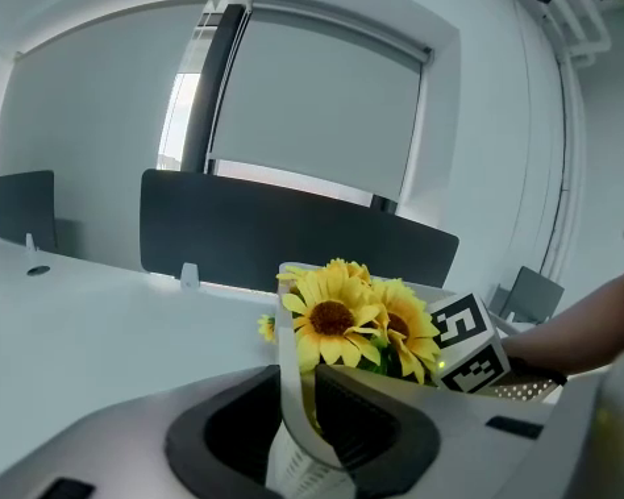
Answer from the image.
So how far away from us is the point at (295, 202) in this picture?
Looks like 0.402 m.

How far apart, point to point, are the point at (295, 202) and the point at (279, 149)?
Straight line: 0.319 m.

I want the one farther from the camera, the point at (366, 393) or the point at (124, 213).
The point at (124, 213) is further.

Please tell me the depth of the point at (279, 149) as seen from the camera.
That's 0.613 m.

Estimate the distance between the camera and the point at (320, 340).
Roughly 0.132 m from the viewpoint.

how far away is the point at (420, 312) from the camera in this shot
Estimated at 0.169 m.

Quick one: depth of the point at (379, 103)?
That's 0.630 m.

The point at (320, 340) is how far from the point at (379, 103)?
The distance is about 0.812 m.

